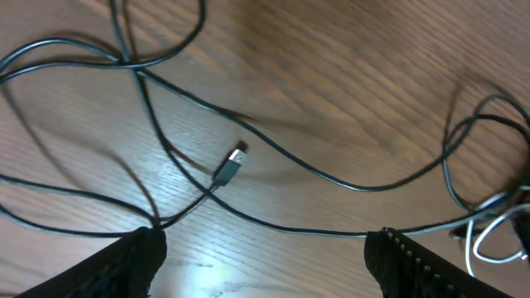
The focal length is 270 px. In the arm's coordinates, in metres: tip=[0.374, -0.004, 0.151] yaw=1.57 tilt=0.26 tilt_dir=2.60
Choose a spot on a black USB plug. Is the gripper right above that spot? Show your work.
Black USB plug: at (227, 170)
Going straight down, the gripper lands at: (242, 146)
Error right in the picture ~ -0.014 m
Error up in the picture ~ -0.021 m
Picture right, in the arm's axes = (cos(yaw), sin(yaw)) = (cos(1.57), sin(1.57)) = (0.001, 1.000)
Picture up, in the arm's axes = (-sin(yaw), cos(yaw)) = (-1.000, 0.001)
Move = error right * picture right + error up * picture up = -0.014 * (0.001, 1.000) + (-0.021) * (-1.000, 0.001) = (0.021, -0.014) m
Goal = tip + move = (0.374, -0.004) + (0.021, -0.014) = (0.395, -0.018) m
Distance to move = sqrt(0.021**2 + (-0.014)**2) = 0.025 m
Lined up (within 0.02 m)? 0.025 >= 0.02, so no
